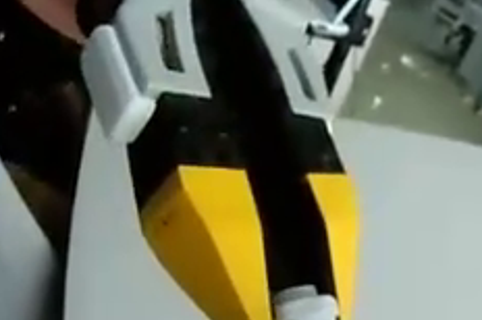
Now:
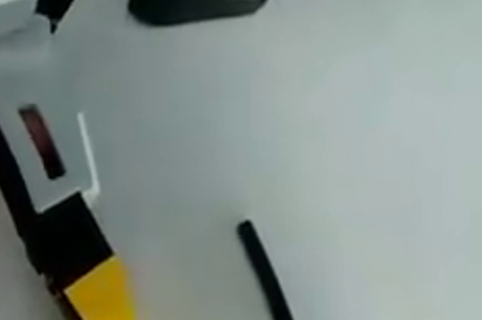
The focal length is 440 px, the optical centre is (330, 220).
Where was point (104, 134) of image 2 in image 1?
hidden
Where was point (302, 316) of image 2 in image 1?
hidden
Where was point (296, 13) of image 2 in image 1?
hidden
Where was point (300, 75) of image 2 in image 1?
hidden
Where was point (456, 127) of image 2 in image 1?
hidden
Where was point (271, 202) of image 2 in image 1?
hidden
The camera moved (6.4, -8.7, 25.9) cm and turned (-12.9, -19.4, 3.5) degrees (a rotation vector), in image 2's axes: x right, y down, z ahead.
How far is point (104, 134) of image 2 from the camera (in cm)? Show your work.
Match in image 1: hidden, so can't triangulate
Depth ≈ 19.9 cm
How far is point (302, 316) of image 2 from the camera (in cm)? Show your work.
Match in image 1: hidden, so can't triangulate
Depth ≈ 15.6 cm
